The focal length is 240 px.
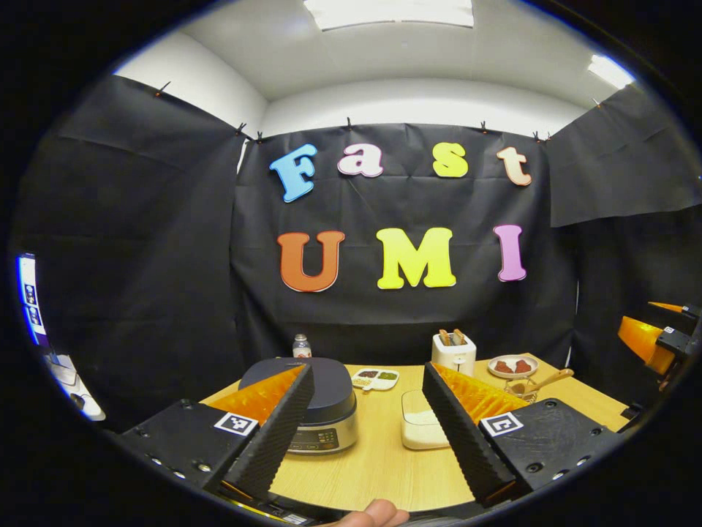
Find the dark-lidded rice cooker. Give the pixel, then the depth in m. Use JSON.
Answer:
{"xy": [315, 406], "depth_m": 0.305}

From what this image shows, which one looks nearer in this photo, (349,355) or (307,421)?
(307,421)

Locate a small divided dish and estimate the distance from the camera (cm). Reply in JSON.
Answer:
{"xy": [376, 378], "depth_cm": 72.0}

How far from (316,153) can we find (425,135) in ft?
2.018

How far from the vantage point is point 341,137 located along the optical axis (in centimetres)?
115.5

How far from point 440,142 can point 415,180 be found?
1.095 ft

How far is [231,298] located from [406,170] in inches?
44.19

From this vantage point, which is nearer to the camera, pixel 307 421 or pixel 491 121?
pixel 307 421

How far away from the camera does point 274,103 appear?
6.082 feet

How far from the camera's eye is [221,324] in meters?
0.947

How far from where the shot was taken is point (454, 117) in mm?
1102

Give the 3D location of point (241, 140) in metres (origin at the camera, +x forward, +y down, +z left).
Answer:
(1.080, -0.807, 0.664)

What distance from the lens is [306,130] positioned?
3.872 ft

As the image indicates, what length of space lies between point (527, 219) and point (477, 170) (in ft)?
1.265

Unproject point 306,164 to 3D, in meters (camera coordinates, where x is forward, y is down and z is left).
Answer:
(1.141, -0.603, 0.250)

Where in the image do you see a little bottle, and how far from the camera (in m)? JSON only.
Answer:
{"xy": [302, 345], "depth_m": 0.726}

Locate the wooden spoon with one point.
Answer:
[553,378]

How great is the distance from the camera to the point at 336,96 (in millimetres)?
1619

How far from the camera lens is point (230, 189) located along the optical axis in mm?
1052

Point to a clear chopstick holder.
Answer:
[525, 389]

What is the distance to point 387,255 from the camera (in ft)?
3.374

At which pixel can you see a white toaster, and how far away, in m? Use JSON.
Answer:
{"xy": [454, 353], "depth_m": 0.592}
